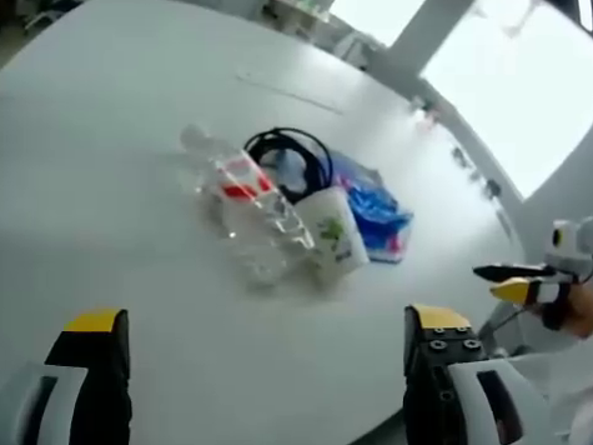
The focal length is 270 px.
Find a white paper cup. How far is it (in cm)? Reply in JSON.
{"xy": [340, 253], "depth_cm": 23.2}
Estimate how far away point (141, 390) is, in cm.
13.8
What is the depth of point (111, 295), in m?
0.172
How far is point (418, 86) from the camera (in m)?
2.329
